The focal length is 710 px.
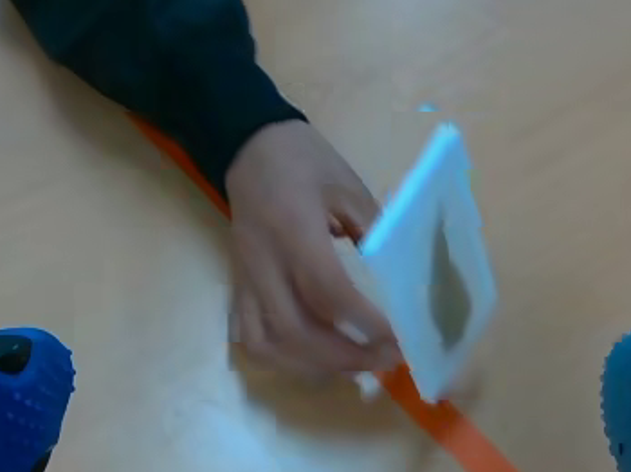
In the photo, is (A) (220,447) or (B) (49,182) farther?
(B) (49,182)

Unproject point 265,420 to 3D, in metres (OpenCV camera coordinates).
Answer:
(-0.023, 0.087, 0.327)

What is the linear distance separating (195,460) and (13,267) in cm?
15.5

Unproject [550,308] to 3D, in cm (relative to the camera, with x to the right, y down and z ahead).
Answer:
(12.5, 3.9, 38.0)

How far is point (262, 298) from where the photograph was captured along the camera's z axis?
0.32 metres

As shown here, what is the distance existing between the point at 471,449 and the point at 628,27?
15.04 inches

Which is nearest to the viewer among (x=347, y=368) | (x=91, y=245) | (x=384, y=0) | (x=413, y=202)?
(x=413, y=202)

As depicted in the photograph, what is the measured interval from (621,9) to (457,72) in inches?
6.29

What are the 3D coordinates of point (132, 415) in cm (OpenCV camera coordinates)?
(-8.7, 8.5, 32.5)

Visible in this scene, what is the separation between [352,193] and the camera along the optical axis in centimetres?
34.1

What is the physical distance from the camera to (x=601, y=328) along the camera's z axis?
37.4 cm

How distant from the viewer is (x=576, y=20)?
0.56 metres

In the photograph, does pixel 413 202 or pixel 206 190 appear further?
pixel 206 190

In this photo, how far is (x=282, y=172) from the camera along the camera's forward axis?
0.34 meters

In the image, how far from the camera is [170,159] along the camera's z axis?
1.449 ft

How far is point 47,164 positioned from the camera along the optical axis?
1.424 feet

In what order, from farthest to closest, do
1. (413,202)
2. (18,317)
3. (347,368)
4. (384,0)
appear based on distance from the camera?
(384,0) → (18,317) → (347,368) → (413,202)

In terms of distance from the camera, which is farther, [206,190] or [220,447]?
[206,190]

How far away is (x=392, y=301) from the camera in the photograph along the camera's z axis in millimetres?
255

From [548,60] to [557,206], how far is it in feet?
0.48

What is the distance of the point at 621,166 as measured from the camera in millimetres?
459

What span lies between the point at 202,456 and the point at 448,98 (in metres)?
0.30

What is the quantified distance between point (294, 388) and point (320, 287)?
6.4cm
